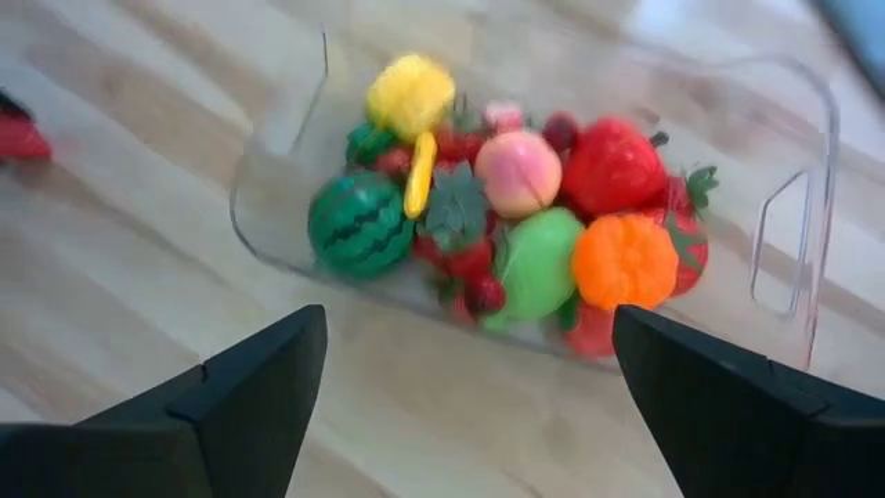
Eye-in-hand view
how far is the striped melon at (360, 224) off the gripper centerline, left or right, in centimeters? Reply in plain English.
The left-right offset of the striped melon at (360, 224) with respect to the end effector is 5.3 centimeters to the left.
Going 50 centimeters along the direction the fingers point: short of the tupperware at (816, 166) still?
no
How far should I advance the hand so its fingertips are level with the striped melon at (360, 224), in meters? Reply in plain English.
The remaining forward travel before the fingers are even with the striped melon at (360, 224) is 0.133 meters.
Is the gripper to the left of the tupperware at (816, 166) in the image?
yes
